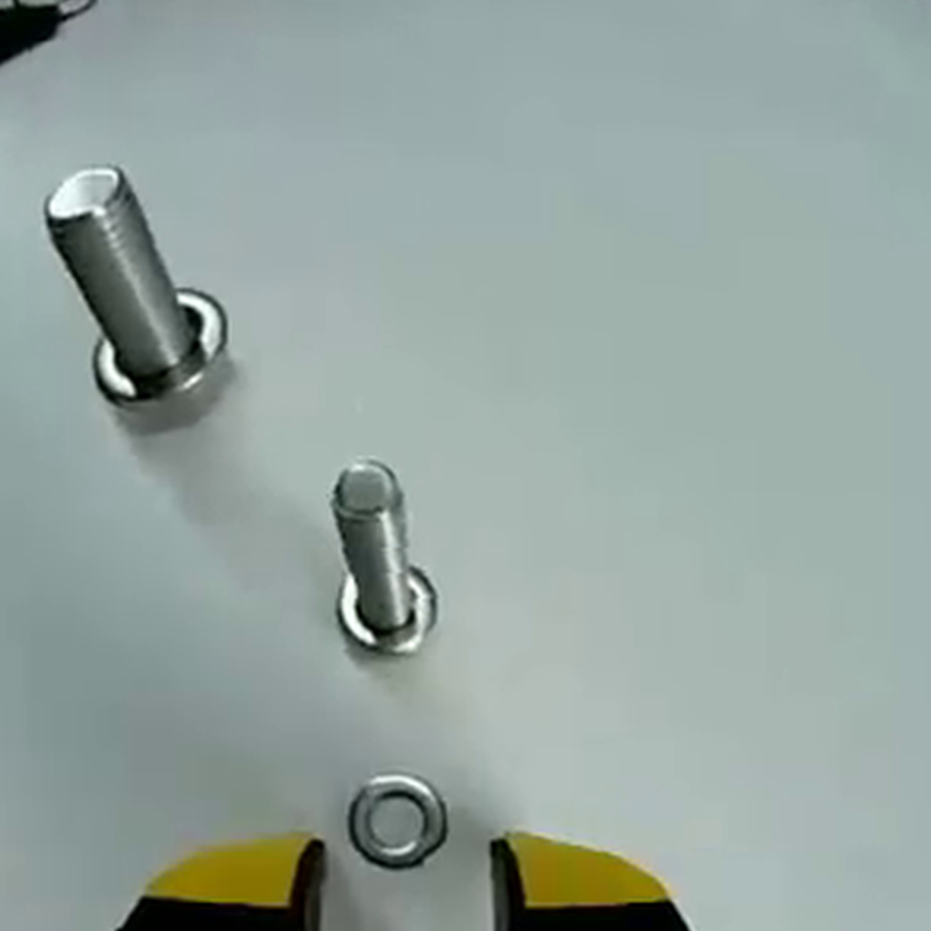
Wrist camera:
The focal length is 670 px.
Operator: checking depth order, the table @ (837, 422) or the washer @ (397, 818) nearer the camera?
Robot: Of the washer @ (397, 818) and the table @ (837, 422), the one nearer the lens is the washer.
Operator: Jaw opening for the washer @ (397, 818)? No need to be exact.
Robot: The real width of the washer @ (397, 818) is roughly 2 centimetres.
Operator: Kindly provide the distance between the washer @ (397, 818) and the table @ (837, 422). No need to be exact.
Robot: The direct distance between the washer @ (397, 818) and the table @ (837, 422) works out to 16 centimetres.
